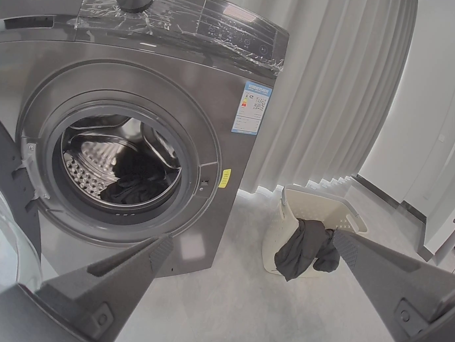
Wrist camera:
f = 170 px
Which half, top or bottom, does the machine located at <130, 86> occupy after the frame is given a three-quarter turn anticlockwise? top
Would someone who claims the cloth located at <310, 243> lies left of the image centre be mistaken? yes
